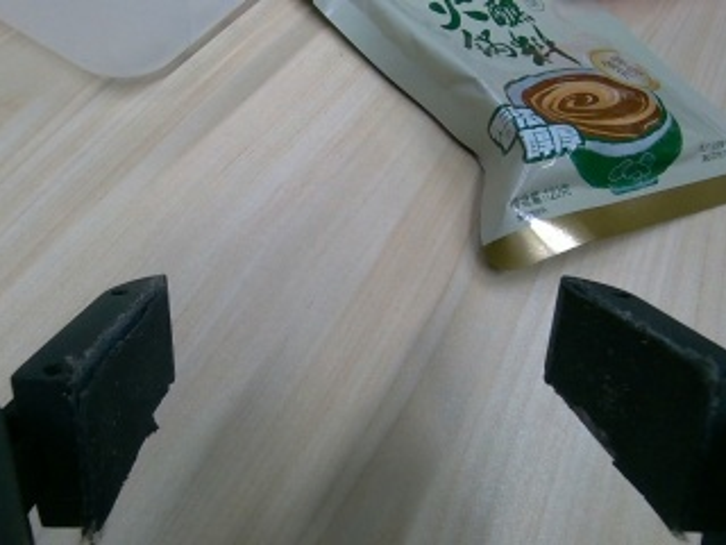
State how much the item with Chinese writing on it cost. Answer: The photo doesn't show a price, so I can't tell what it cost.
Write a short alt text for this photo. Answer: A packet with a picture of a bowl lies on a pale wood-grain surface, between and beyond two black gripper fingers.
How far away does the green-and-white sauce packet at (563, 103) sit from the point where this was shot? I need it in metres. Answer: 0.170
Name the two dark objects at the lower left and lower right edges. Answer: Gripper fingers
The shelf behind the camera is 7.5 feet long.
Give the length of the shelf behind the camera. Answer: 7.5 feet
